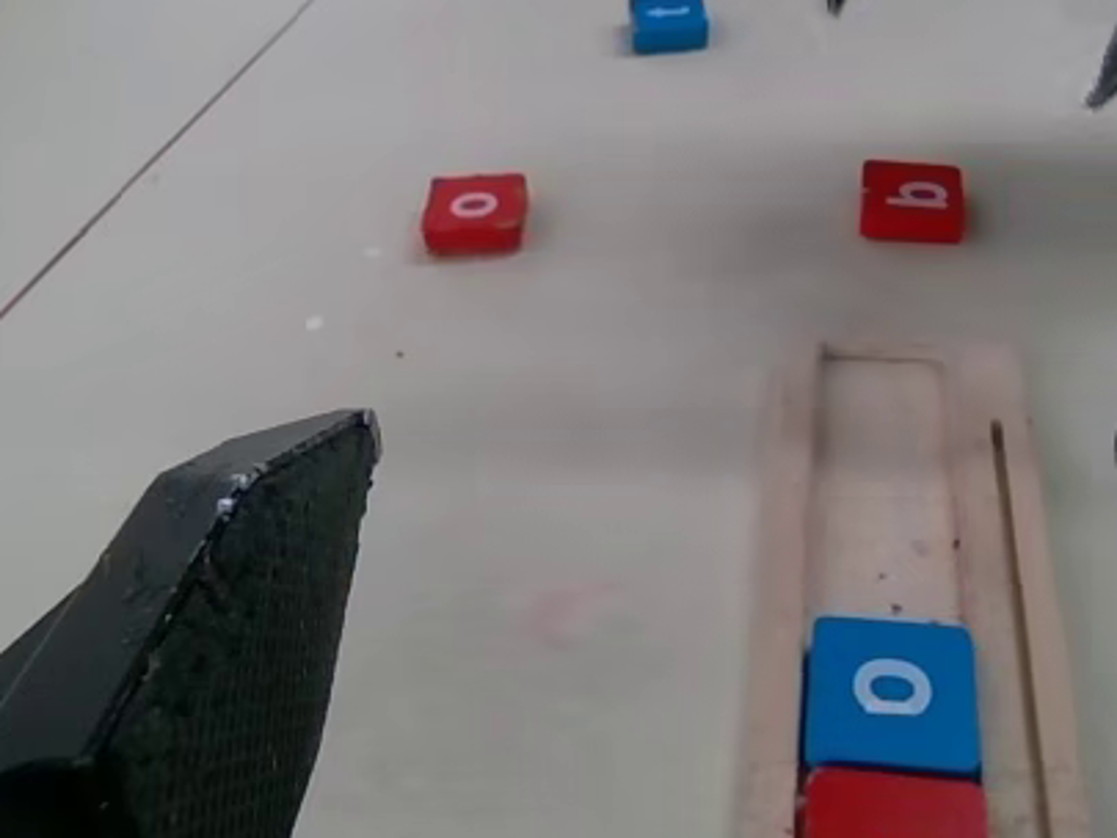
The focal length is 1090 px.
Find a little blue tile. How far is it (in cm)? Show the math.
Location: (666, 26)
Opposite edges: (630, 24), (710, 24)
Apparent size = 710 - 630 = 80 px
Real size ≈ 3.0 cm
Distance from the camera = focal length × real size / apparent size = 1090 × 3.0 / 80 = 40.9 cm
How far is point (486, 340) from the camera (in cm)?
28.6
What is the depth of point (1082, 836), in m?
0.180
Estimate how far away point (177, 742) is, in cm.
6.4
